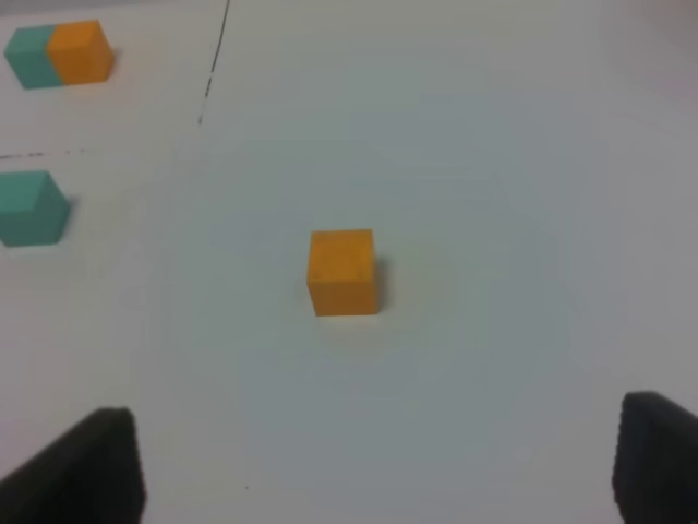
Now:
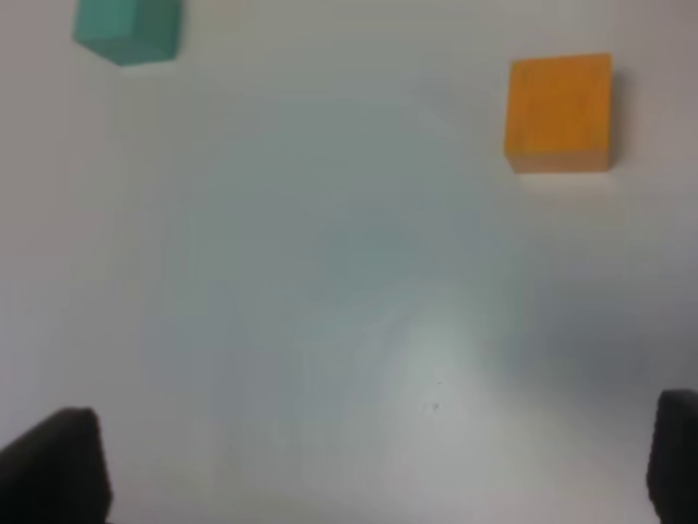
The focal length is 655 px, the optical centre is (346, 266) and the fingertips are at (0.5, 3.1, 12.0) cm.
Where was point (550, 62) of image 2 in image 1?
[335, 234]
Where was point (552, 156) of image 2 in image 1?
[338, 289]
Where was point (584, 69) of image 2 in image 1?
[356, 237]
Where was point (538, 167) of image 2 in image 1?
[331, 305]
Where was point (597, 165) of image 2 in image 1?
[368, 306]
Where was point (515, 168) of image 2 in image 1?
[316, 310]
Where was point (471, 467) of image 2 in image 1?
out of view
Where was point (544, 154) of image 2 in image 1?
[333, 284]
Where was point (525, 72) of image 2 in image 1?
[319, 238]
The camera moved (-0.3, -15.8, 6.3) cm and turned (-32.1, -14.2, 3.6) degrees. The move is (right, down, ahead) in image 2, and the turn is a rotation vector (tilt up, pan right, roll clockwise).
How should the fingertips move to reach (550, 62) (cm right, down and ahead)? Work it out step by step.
Same point in image 1: (335, 234)
Lens distortion: small
With the camera's turn undone = (335, 234) rotated by (32.1, 14.2, -3.6) degrees = (505, -206)
Shift in y = -206 - 62 = -268 px
Pixels from centre = -206 - 266 = -472 px
Depth = (focal length * move down - pixels from centre * move ahead) / shift = (655 * (-15.8) - (-472) * 6.3) / (-268) = (-10349 - (-2973.6)) / (-268) = -7375.4 / (-268) = 27.5 cm
Right of the camera ≈ 8.4 cm
Down from the camera ≈ -8.4 cm
From the fingertips = (right, down, depth) - fingertips = (8.4, -8.4, 27.5) - (0.5, 3.1, 12.0) = (7.9, -11.5, 15.5) cm
Between the fingers? no
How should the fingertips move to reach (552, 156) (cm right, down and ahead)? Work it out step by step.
Same point in image 1: (338, 289)
Lens distortion: small
With the camera's turn undone = (338, 289) rotated by (32.1, 14.2, -3.6) degrees = (508, -127)
Shift in y = -127 - 156 = -283 px
Pixels from centre = -127 - 266 = -393 px
Depth = (focal length * move down - pixels from centre * move ahead) / shift = (655 * (-15.8) - (-393) * 6.3) / (-283) = (-10349 - (-2475.9)) / (-283) = -7873.1 / (-283) = 27.8 cm
Right of the camera = (x - centre x) * depth / focal length = (552 - 346) * 27.8 / 655 = 8.7 cm
Down from the camera = (y - centre y) * depth / focal length = (156 - 266) * 27.8 / 655 = -4.7 cm
From the fingertips = (right, down, depth) - fingertips = (8.7, -4.7, 27.8) - (0.5, 3.1, 12.0) = (8.2, -7.8, 15.8) cm
Between the fingers? no
